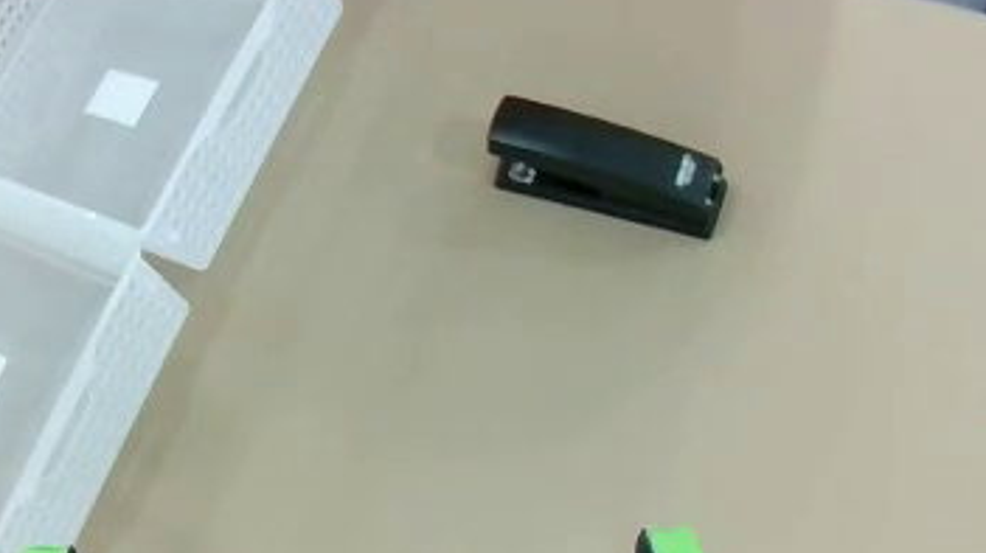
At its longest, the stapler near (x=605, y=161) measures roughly 11.8 cm.
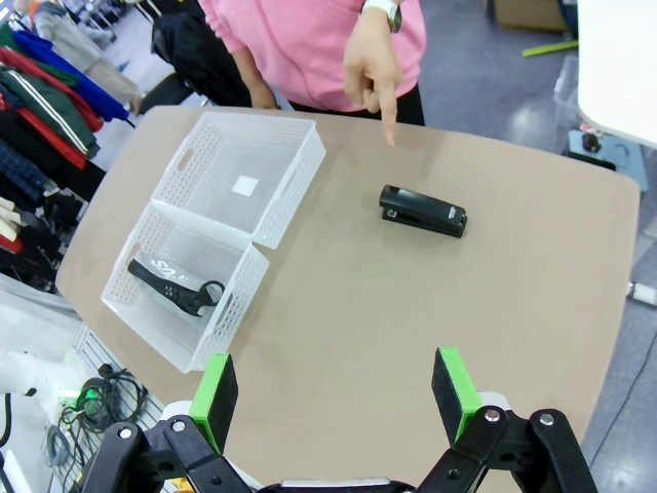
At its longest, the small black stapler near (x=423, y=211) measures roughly 11.9 cm.
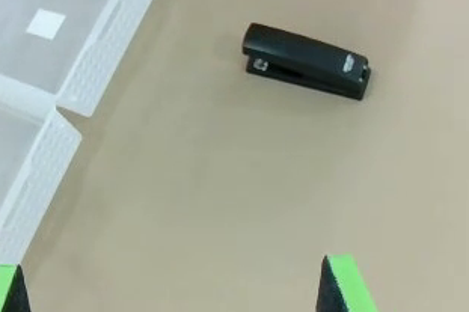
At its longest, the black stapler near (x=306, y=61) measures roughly 11.8 cm.
